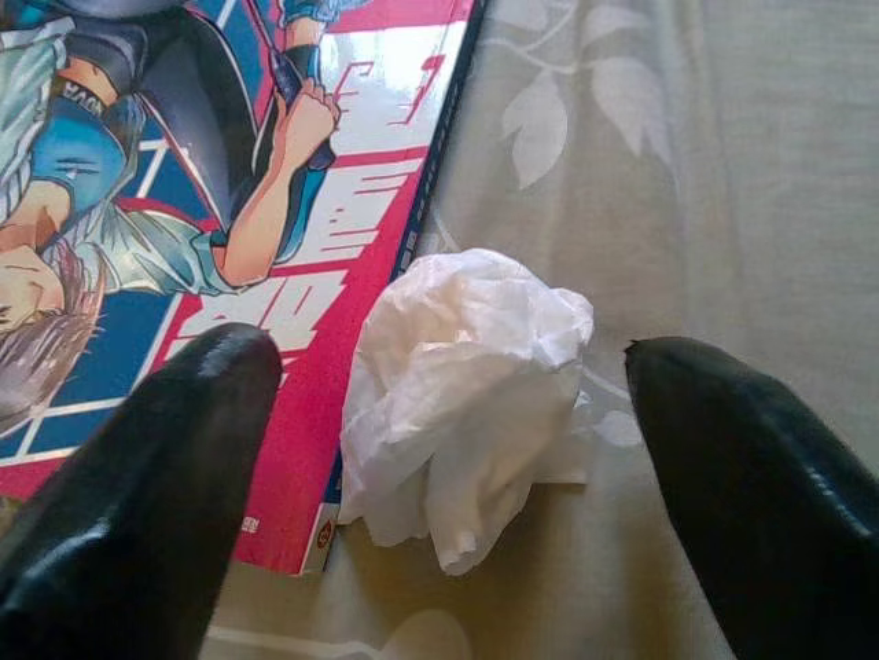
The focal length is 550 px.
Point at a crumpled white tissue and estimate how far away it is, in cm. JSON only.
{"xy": [467, 400], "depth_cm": 9.0}
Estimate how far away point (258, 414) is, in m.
0.09
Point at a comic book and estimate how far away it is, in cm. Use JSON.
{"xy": [208, 261], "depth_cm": 13.8}
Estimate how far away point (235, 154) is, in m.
0.15
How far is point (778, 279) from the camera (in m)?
0.15
